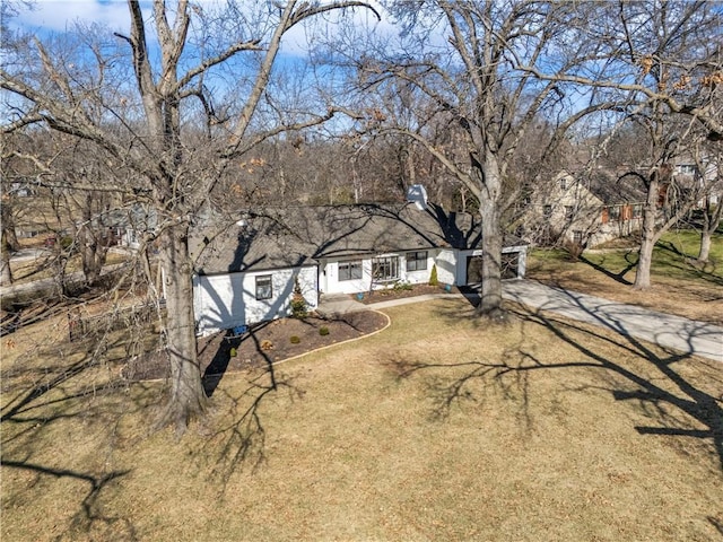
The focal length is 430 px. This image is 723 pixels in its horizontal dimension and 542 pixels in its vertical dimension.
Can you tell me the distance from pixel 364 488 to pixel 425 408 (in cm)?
344

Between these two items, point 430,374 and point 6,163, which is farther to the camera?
point 430,374

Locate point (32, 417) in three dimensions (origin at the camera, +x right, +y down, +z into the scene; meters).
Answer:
(-9.31, 4.13, 12.08)

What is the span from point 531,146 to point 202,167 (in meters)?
34.8

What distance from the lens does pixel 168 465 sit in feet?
31.6

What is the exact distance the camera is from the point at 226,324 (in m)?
18.4

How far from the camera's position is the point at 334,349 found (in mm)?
15820

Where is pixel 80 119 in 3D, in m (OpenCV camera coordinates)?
(-5.89, -3.19, 8.97)

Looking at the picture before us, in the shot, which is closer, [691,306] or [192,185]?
[192,185]

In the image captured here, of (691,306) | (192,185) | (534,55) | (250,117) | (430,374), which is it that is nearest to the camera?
(192,185)

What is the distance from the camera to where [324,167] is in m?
41.6

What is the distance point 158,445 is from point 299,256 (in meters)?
11.1

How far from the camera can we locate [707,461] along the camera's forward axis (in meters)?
9.10

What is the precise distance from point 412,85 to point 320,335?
11.1 meters

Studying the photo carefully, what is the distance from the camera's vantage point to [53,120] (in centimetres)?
909

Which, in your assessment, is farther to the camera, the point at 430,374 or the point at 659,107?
the point at 430,374

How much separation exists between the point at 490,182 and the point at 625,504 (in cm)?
1282

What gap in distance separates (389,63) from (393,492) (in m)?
15.3

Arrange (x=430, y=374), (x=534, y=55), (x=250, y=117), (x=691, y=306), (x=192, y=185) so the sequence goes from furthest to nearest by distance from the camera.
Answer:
1. (x=691, y=306)
2. (x=534, y=55)
3. (x=430, y=374)
4. (x=250, y=117)
5. (x=192, y=185)

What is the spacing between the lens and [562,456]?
372 inches

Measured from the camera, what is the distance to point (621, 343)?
607 inches

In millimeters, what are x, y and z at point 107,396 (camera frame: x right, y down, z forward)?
(-7621, 3785, 12844)

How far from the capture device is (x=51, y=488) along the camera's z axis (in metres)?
9.15
